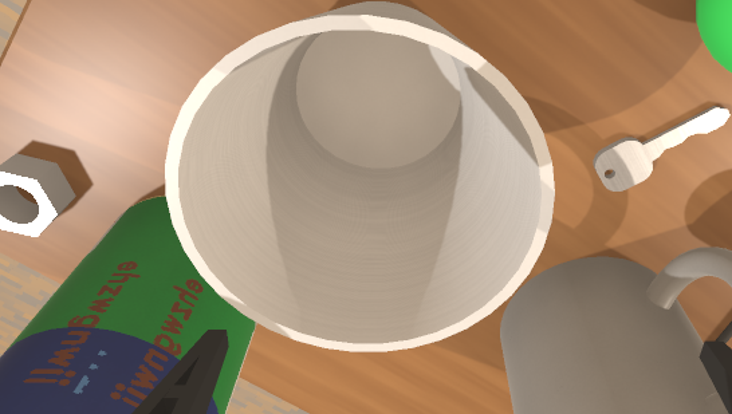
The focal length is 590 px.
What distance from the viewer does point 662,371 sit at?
7.17 inches

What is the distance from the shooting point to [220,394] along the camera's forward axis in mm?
184

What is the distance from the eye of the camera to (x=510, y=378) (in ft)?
0.760

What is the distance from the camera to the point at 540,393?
7.91 inches

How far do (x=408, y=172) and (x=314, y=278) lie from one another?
0.191ft

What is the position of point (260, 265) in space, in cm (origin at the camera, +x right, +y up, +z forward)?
(-2.8, -1.6, 16.5)

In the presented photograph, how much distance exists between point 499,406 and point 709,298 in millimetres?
107

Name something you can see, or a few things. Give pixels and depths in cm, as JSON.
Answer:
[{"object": "nut", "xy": [15, 205], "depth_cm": 23.4}, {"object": "mug", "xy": [632, 373], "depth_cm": 18.3}, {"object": "can", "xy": [90, 365], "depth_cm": 15.7}, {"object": "key", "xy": [640, 156], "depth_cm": 20.7}, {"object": "cup", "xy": [359, 181], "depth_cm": 21.0}]

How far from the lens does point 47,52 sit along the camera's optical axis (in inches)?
8.15

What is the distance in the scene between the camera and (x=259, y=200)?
17.5 centimetres

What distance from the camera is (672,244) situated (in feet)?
0.750

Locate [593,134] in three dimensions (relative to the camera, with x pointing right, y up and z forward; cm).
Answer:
(8.3, 2.6, 20.7)

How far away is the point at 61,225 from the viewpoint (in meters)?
0.245
